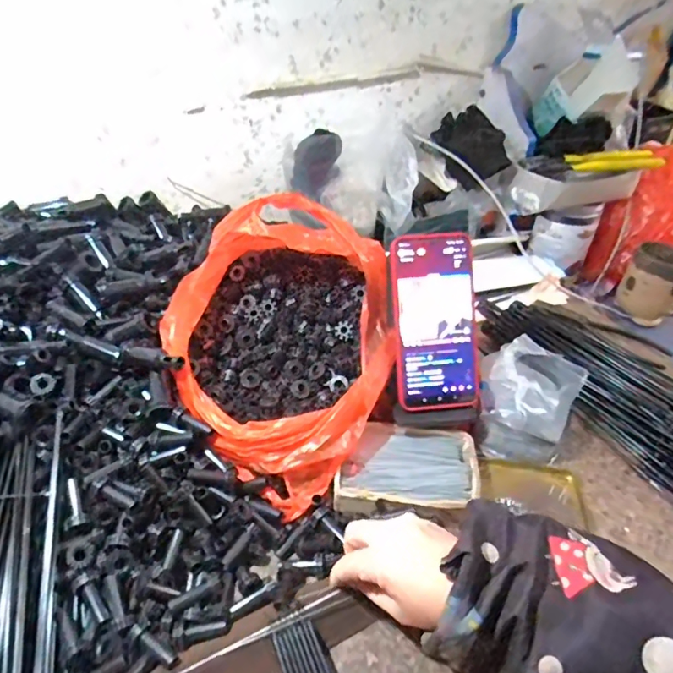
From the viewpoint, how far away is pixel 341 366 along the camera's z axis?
49.3 centimetres

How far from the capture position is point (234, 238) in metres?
0.499

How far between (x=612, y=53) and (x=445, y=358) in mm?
600

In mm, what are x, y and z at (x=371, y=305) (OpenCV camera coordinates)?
(34, -30, 485)

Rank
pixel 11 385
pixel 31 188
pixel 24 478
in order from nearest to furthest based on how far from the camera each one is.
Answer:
pixel 24 478 → pixel 11 385 → pixel 31 188

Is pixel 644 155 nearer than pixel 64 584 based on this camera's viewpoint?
No

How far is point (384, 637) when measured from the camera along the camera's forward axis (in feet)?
1.252

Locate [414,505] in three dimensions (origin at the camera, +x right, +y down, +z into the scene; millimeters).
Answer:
(68, 146, 436)

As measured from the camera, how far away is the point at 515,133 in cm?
76.5

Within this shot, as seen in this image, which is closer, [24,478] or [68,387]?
[24,478]

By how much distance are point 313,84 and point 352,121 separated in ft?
0.230

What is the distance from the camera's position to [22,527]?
36.9cm

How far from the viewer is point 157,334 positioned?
49.9 centimetres

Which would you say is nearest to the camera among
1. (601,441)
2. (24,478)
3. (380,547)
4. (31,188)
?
(380,547)

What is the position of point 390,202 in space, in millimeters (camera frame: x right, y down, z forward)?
(75, -187, 703)

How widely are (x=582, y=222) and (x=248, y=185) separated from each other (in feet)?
1.673

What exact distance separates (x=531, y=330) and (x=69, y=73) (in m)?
0.625

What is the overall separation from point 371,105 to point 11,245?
1.640 feet

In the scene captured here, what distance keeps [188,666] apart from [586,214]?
30.02 inches

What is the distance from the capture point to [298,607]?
1.215 ft

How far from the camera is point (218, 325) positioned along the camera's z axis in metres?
0.526

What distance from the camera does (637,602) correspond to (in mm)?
298

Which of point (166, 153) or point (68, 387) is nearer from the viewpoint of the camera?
point (68, 387)
